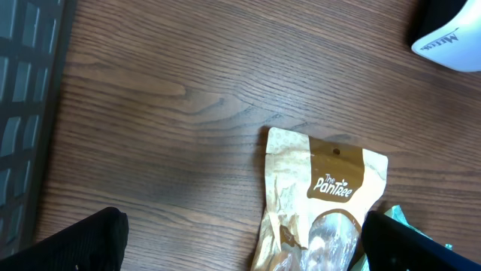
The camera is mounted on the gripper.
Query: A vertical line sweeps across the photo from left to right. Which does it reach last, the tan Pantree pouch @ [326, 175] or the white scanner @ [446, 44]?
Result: the white scanner
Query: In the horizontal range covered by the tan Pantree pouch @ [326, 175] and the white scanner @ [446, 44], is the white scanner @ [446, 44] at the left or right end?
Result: right
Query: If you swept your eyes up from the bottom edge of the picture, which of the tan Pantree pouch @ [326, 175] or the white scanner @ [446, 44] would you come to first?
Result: the tan Pantree pouch
